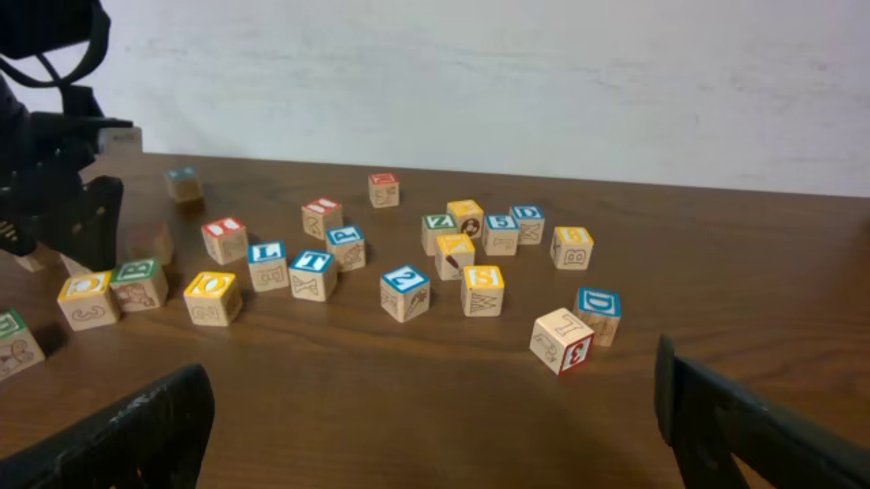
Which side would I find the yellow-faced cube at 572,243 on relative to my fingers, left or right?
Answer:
right
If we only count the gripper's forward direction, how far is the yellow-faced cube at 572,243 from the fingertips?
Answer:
11.7 inches
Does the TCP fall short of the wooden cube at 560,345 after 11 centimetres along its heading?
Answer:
yep
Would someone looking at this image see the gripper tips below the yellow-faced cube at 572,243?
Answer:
yep
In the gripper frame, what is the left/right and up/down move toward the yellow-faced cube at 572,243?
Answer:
right by 5.1 inches; down by 3.9 inches
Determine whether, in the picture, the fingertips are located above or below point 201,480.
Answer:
above
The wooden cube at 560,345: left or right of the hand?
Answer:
right
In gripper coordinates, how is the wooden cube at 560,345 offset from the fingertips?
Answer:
right by 3.4 inches; down by 4.6 inches; forward by 6.8 inches
